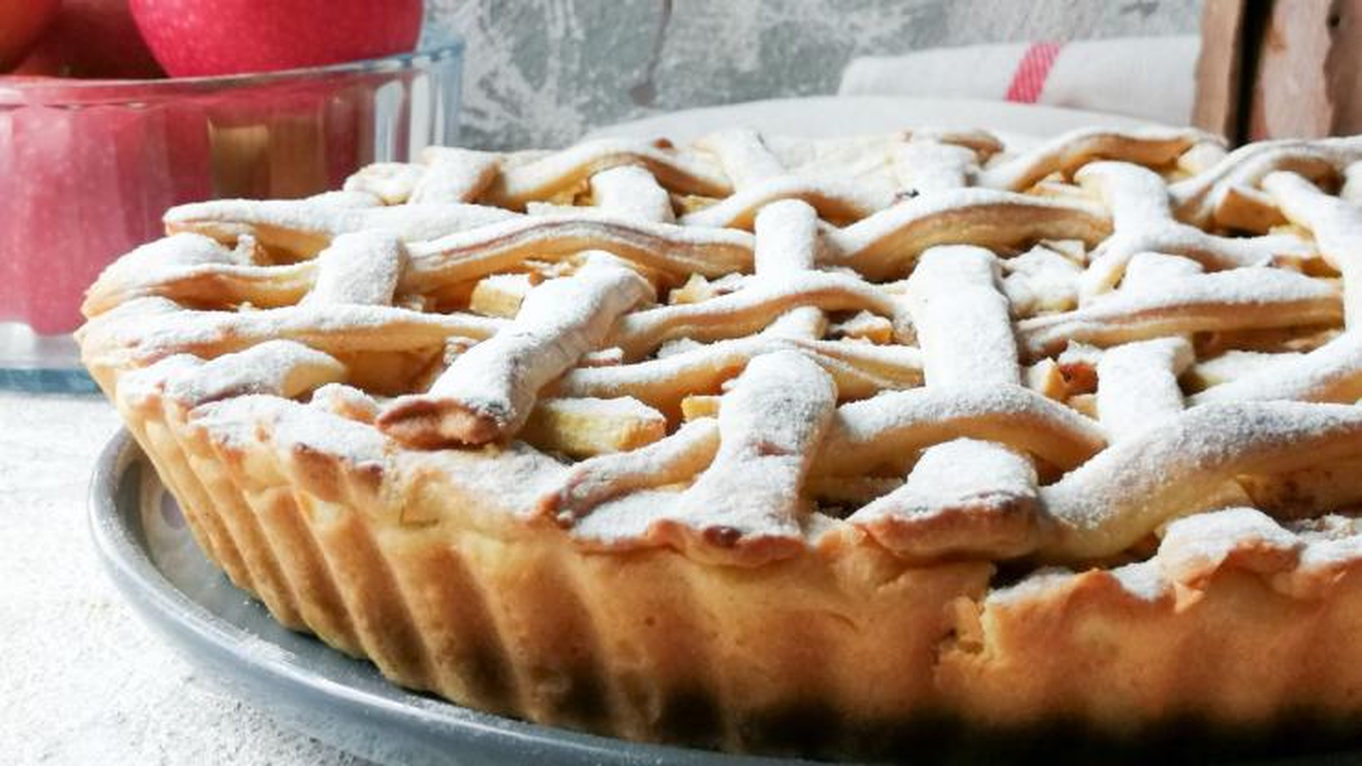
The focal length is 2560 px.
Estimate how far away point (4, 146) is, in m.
0.509
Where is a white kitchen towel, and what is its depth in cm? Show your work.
Pixel: (1044, 76)
Endpoints: (842, 72), (1195, 76)
Size in the image = √((1195 - 842)² + (76 - 72)²) = 353 px
Actual size ≈ 9.5 cm
Depth = focal length × actual size / size in the image = 2560 × 9.5 / 353 = 68.9 cm
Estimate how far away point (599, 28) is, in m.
0.746
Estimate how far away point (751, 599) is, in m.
0.353
